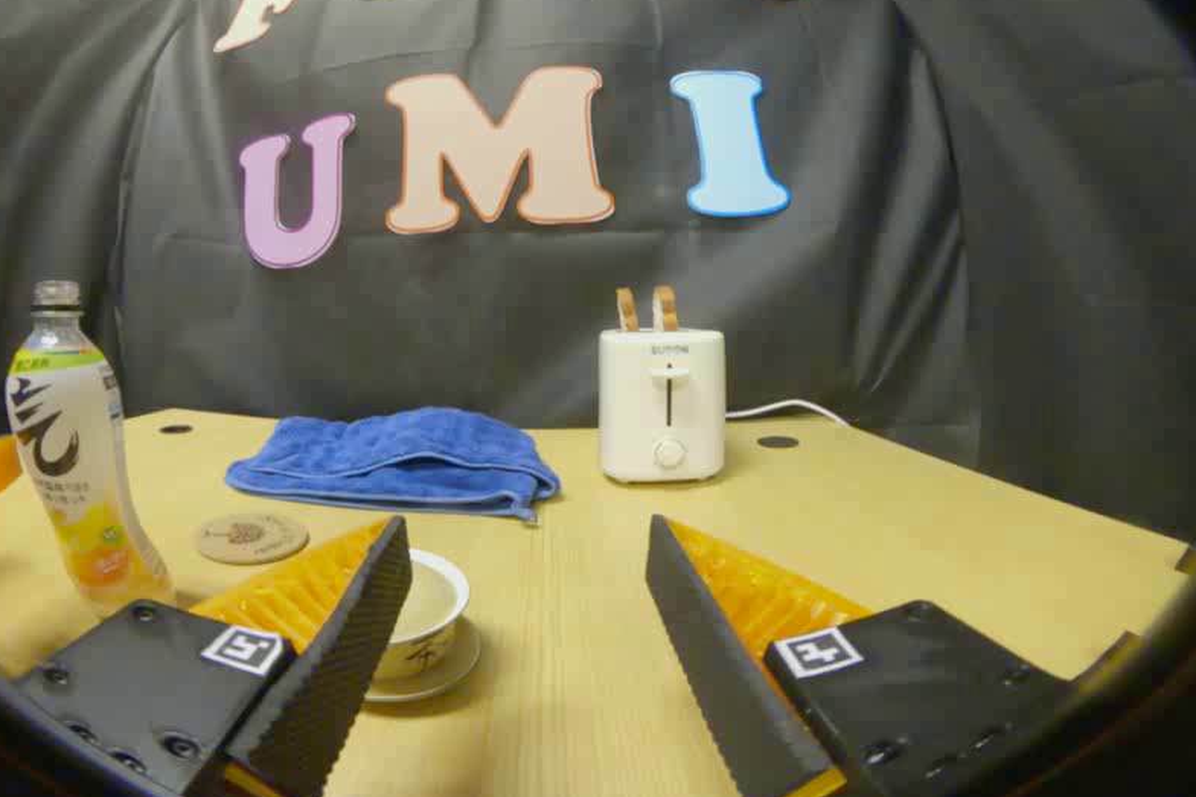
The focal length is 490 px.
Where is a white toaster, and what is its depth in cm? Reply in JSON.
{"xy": [660, 404], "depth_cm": 47.4}
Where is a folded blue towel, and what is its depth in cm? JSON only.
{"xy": [399, 454], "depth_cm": 46.0}
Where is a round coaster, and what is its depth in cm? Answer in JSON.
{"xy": [252, 535], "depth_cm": 31.8}
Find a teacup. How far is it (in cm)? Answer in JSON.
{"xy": [433, 608], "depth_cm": 19.7}
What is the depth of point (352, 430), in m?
0.56
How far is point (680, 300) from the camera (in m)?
0.77
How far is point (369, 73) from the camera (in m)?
0.81
